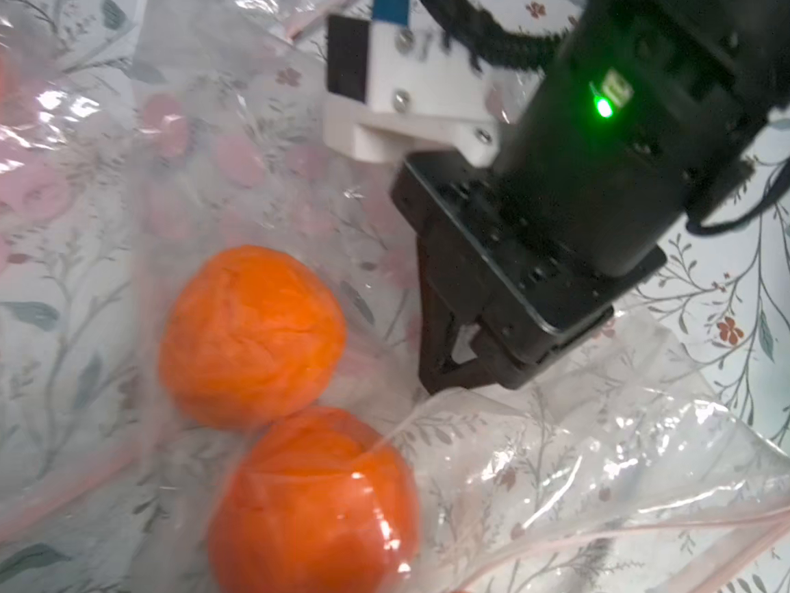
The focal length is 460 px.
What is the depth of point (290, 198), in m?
0.265
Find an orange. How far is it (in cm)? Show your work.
Location: (257, 323)
Opposite edges: (179, 296), (322, 391)
Apparent size = sqrt((322 - 179)**2 + (391 - 296)**2) = 172 px
Actual size ~ 6.0 cm
Distance = focal length * actual size / apparent size = 460 * 6.0 / 172 = 16.0 cm
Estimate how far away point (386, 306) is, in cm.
24.7
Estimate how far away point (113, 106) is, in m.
0.275
